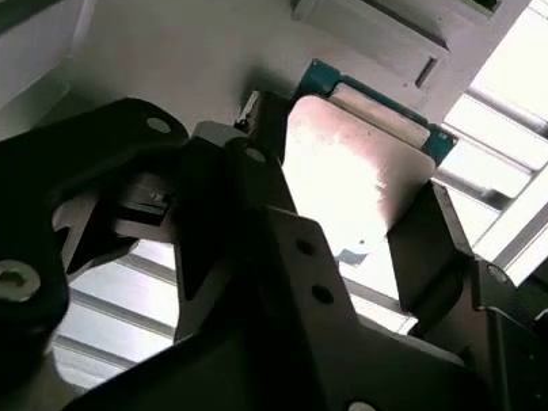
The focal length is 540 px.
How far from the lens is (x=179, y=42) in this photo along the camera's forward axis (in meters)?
0.209

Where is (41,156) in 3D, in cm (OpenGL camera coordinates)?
(-3.8, 0.8, -9.1)

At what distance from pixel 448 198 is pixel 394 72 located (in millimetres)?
68

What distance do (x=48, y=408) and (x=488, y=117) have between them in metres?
0.204

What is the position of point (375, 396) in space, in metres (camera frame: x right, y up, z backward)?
(0.013, -0.024, -0.068)

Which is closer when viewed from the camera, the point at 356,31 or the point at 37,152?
the point at 37,152

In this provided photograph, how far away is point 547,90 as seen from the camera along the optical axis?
21.2 centimetres

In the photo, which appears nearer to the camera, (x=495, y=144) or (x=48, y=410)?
(x=48, y=410)

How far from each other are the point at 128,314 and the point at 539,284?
92.6 centimetres

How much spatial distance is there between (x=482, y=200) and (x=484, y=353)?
0.170 m

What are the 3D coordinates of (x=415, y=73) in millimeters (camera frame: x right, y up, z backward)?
(53, 49, -196)

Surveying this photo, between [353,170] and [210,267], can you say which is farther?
[353,170]

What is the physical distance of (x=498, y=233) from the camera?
25.4cm

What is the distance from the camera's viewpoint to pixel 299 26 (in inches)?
7.91

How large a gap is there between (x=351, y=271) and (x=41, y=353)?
0.713 ft

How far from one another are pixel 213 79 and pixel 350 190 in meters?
0.092

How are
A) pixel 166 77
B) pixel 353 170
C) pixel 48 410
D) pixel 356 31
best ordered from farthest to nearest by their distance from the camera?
pixel 166 77, pixel 356 31, pixel 353 170, pixel 48 410

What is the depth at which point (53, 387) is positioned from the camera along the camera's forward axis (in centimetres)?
7.0

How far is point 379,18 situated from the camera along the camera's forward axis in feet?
0.611

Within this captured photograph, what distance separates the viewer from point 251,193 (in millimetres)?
101

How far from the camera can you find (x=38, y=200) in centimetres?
8.2

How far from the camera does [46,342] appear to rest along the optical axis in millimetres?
69

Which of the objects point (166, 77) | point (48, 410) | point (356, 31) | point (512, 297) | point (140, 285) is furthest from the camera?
point (140, 285)
